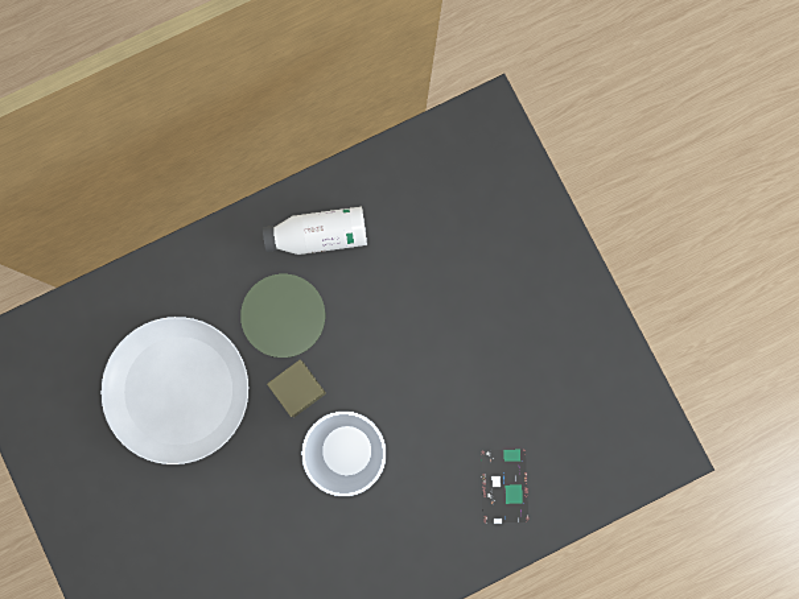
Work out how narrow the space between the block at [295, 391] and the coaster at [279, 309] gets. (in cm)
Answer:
1 cm.
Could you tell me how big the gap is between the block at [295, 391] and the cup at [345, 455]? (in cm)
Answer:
3 cm.
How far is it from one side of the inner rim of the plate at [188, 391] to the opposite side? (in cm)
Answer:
17 cm.
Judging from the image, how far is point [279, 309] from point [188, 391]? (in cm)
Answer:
15 cm.
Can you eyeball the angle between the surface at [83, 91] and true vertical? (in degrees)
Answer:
0 deg.
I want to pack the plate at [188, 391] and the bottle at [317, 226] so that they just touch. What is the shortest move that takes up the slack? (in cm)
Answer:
11 cm.
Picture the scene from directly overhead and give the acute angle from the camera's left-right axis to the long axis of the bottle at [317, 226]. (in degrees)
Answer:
8 deg.
